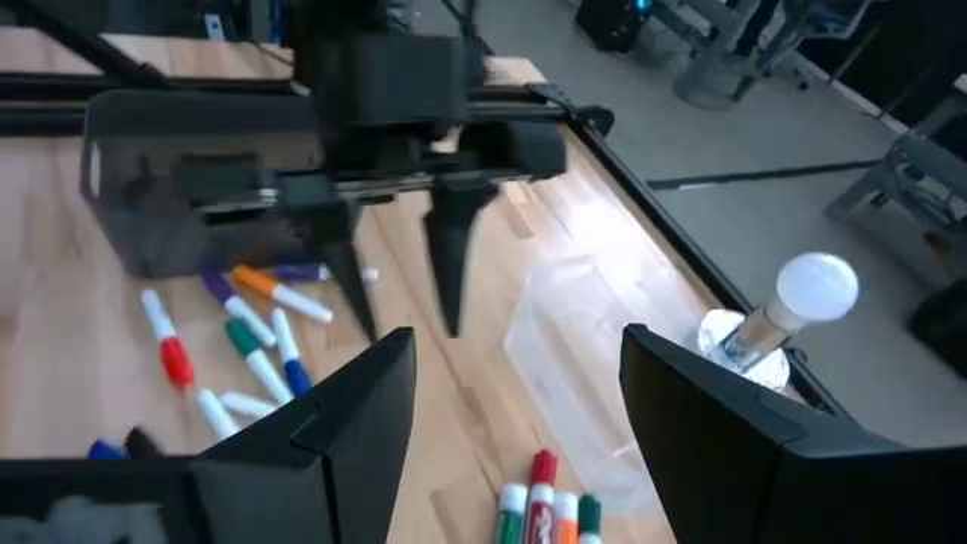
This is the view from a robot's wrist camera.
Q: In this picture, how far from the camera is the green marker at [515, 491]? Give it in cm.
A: 33.9
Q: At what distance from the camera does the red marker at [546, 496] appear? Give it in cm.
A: 34.5
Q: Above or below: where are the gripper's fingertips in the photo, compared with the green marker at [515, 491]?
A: above
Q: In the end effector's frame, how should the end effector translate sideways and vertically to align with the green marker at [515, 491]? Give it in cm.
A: 1.3 to the right, 20.9 down
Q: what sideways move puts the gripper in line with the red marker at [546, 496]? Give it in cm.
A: 3.5 to the right
